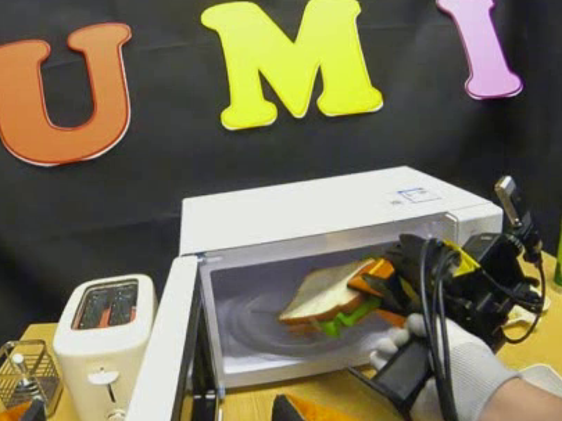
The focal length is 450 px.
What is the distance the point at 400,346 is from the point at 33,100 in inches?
28.78

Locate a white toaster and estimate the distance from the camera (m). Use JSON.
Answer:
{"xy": [104, 345], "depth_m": 0.418}

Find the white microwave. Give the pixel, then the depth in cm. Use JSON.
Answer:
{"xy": [326, 216], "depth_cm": 53.3}

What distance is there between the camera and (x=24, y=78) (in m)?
0.673

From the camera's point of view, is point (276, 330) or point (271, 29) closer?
point (276, 330)

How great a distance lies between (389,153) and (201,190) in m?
0.389

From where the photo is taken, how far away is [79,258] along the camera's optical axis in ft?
2.517

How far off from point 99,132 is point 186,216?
0.989 feet

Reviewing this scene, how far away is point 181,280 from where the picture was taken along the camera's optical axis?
1.318ft

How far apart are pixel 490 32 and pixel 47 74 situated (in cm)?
95.6

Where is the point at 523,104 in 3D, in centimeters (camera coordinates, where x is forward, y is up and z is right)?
(92.9, 28.1, 60.2)

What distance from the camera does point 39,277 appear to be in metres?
0.752

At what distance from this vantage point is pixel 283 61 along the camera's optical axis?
810mm

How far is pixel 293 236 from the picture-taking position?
0.477 meters

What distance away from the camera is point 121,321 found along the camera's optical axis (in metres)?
0.462

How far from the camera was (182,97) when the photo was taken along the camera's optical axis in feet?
2.528

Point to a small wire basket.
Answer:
(24, 371)

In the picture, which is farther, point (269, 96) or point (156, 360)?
point (269, 96)

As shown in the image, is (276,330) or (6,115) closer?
(276,330)

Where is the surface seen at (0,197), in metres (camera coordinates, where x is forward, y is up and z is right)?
(0.699, 0.031, -0.512)
